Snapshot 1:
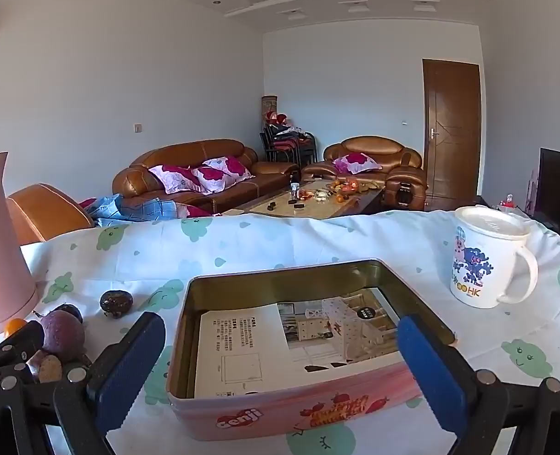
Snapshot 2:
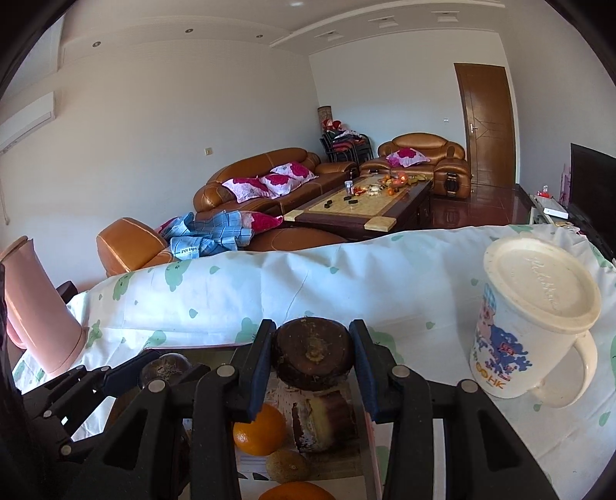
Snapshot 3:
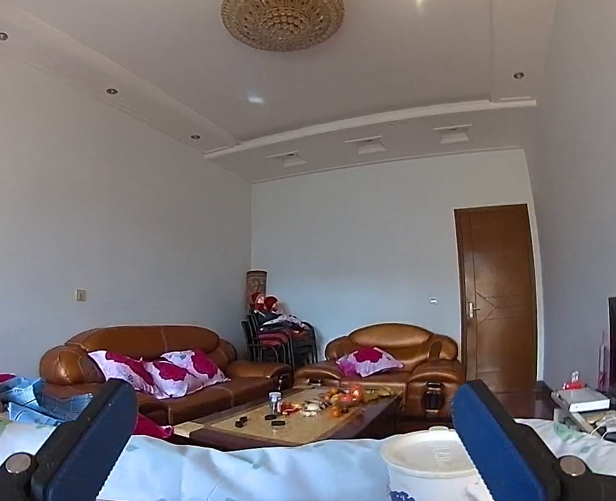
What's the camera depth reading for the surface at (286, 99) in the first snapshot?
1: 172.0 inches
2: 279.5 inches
1

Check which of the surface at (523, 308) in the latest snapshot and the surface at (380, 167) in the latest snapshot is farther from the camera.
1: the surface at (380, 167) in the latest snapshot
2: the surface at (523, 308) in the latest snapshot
1

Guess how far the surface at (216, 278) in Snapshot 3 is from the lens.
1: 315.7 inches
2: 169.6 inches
2

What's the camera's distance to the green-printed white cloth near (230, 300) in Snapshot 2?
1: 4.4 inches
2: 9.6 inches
2

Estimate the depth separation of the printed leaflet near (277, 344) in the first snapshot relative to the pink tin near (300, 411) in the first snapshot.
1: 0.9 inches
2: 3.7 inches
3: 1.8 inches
2

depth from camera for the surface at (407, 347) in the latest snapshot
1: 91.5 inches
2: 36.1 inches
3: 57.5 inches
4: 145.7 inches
4

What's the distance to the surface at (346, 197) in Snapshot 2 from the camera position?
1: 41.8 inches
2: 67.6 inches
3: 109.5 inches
2

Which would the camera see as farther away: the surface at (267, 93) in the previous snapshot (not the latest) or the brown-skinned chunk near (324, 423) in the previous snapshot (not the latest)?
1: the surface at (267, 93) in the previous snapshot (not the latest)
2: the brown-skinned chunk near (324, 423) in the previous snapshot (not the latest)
1

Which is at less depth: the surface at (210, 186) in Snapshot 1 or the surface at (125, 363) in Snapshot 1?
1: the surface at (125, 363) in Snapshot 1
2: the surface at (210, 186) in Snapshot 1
1

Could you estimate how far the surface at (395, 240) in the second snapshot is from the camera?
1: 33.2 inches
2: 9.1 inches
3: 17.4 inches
2

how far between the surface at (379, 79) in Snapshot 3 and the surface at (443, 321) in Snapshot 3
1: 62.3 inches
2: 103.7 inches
2

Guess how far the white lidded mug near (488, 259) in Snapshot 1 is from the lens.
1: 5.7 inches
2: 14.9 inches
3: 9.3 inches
3

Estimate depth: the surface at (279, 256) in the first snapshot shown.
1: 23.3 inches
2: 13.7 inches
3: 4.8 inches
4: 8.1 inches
2

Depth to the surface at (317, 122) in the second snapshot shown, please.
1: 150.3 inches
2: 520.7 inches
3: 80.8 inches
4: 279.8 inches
1

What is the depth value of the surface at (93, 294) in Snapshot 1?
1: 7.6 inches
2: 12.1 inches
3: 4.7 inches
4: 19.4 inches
2

